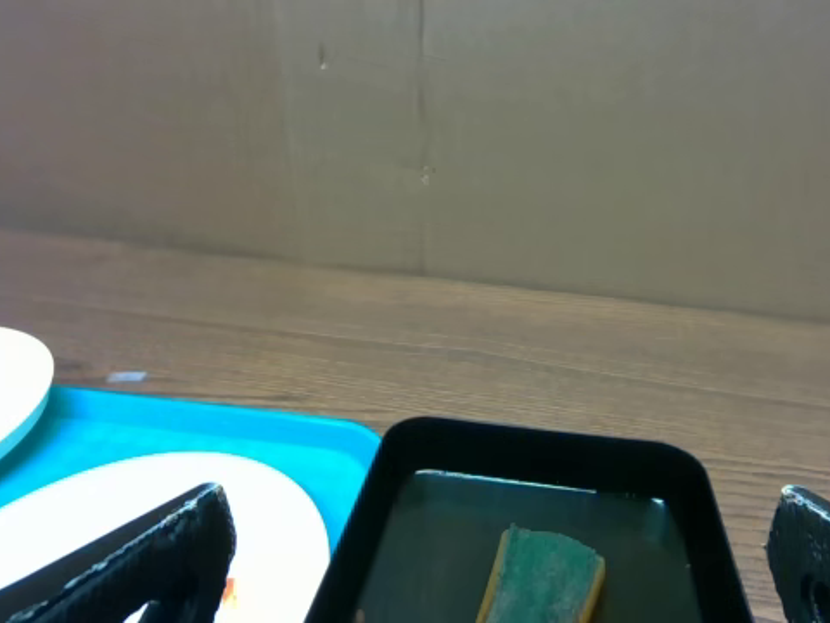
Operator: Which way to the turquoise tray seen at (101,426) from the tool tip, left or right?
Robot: left
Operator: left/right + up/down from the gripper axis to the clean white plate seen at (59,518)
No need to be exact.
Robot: 9 inches left, 6 inches down
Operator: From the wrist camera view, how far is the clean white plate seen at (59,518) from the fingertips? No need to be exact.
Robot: approximately 12 inches
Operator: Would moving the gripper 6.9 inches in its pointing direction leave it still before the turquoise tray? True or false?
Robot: true
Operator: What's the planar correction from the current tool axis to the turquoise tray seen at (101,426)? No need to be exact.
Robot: 11 inches left, 6 inches down
